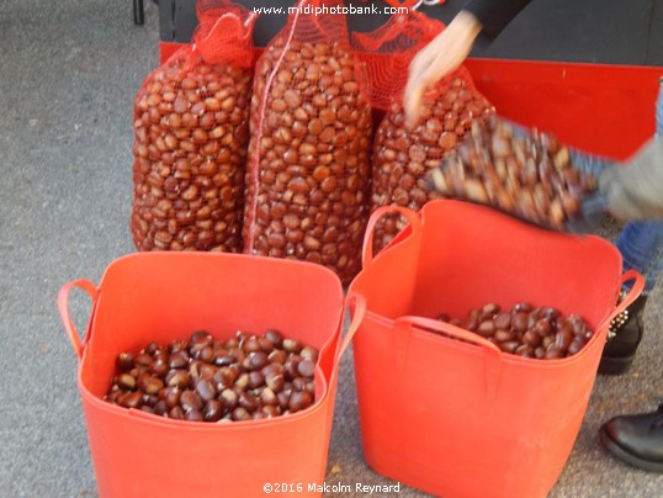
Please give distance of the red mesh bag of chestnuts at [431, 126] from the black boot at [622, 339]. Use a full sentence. The real-world distance between the red mesh bag of chestnuts at [431, 126] and the black boot at [622, 339] is approximately 1.9 ft.
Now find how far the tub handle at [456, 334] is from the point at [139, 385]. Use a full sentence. The 3D distance between the point at [139, 385] and the tub handle at [456, 334] comes to 1.9 ft.
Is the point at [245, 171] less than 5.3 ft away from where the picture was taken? No.
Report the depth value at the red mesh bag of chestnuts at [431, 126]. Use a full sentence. The red mesh bag of chestnuts at [431, 126] appears at a camera distance of 9.2 ft.
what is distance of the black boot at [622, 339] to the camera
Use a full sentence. The black boot at [622, 339] sits 9.0 ft from the camera.
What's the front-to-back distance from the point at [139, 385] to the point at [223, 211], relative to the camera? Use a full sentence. The depth of the point at [223, 211] exceeds that of the point at [139, 385] by 1.8 ft.
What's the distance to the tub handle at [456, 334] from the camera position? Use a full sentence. Relative to the camera, the tub handle at [456, 334] sits at a depth of 7.5 ft.
